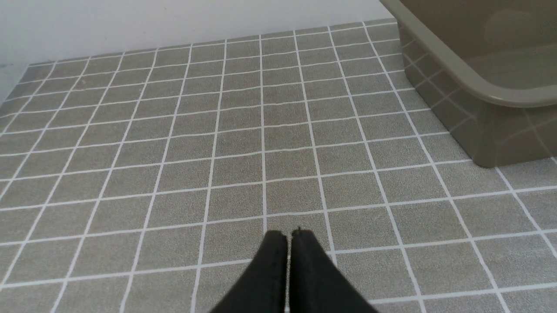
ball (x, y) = Not in frame
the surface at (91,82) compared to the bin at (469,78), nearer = bin at (469,78)
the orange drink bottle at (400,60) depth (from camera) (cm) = Not found
